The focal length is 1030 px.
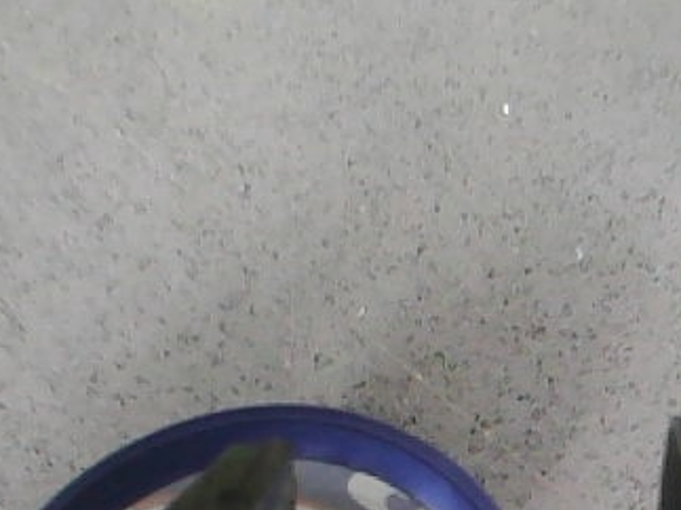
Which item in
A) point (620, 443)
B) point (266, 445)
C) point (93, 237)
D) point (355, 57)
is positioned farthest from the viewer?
point (355, 57)

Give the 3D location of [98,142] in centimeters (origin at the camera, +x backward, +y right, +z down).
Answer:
(-40.8, -9.0, -4.2)

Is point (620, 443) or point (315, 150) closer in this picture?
point (620, 443)

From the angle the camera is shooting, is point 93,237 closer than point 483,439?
No

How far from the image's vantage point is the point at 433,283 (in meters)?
0.383

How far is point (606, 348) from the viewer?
0.371 metres

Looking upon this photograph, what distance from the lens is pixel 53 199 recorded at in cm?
39.8

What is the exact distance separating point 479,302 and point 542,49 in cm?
11.8

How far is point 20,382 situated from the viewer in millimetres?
370

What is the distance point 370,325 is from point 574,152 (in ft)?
0.359

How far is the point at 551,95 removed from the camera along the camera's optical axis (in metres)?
0.416

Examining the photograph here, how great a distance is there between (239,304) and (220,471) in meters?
0.271

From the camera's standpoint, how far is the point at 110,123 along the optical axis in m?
0.411

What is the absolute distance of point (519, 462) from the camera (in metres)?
0.355

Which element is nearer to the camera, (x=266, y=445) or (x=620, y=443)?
(x=266, y=445)

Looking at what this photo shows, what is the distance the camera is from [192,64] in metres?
0.422

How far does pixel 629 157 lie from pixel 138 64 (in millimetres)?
197

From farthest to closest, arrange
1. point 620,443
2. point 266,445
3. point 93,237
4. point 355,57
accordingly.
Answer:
point 355,57, point 93,237, point 620,443, point 266,445

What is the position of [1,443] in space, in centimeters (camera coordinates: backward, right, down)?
(-36.2, -11.1, 6.3)

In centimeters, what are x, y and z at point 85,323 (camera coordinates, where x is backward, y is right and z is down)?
(-37.8, -8.8, 2.4)

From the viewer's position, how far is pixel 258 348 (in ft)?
1.225

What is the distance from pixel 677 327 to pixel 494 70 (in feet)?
0.424

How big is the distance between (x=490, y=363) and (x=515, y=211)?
0.206ft
